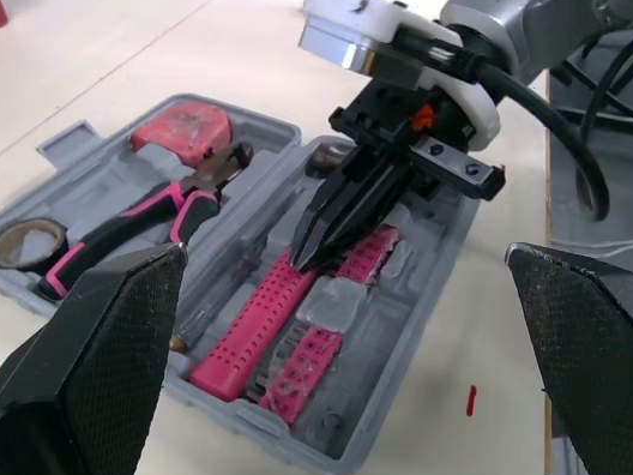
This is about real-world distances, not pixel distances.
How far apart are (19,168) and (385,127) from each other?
26.6 centimetres

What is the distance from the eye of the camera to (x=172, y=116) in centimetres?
34.0

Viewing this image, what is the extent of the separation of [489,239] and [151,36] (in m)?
0.40

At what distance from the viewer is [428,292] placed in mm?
240

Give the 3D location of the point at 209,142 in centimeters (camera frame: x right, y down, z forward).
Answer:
(-7.4, -6.6, 32.4)

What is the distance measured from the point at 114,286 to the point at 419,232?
0.737 ft

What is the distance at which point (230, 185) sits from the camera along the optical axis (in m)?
0.30

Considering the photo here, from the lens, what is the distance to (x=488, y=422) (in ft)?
0.70

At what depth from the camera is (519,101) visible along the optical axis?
17.9 centimetres

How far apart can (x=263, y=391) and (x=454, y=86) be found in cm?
16.0

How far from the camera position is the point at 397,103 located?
22.2 centimetres

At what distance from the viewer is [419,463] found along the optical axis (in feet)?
0.65

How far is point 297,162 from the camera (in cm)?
31.0

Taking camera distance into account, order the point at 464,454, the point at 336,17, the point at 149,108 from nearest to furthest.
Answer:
the point at 336,17 < the point at 464,454 < the point at 149,108

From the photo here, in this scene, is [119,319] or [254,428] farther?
[254,428]

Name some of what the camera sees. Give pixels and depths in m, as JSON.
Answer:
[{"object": "tape roll", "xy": [28, 245], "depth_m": 0.264}]

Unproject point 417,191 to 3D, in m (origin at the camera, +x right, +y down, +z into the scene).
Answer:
(0.057, -0.026, 0.269)

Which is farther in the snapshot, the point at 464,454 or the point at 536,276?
the point at 464,454
